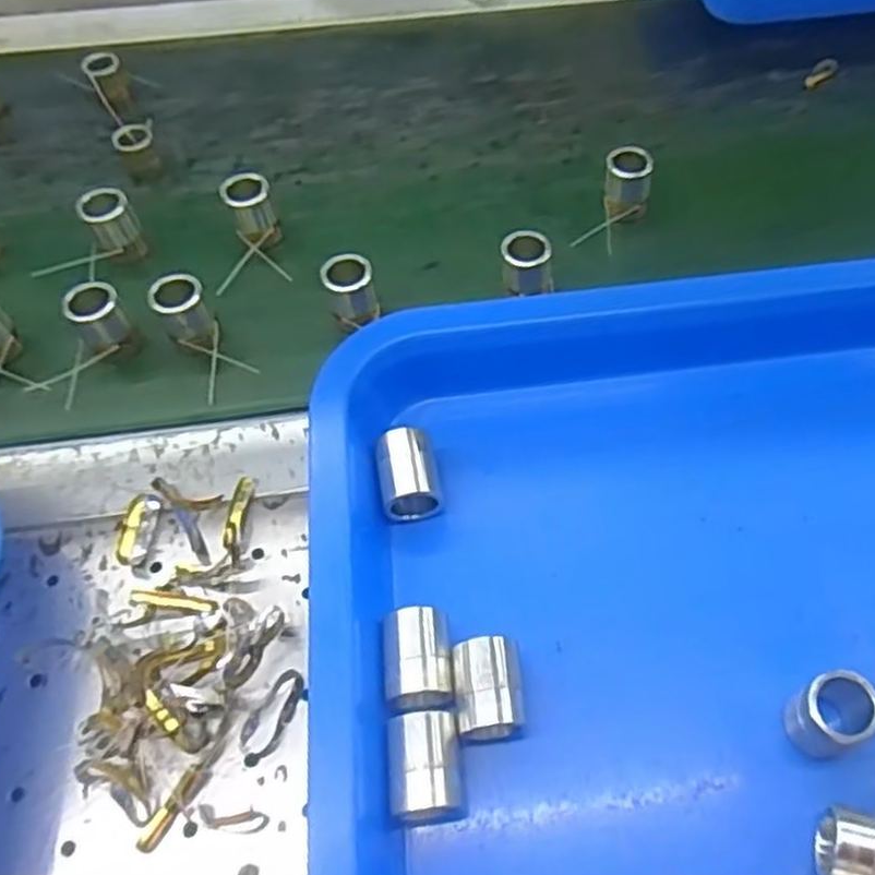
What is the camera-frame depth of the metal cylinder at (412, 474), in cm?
31.6
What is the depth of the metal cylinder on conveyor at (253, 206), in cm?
39.7
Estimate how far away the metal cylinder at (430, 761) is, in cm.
26.4
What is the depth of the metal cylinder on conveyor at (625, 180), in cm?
41.0
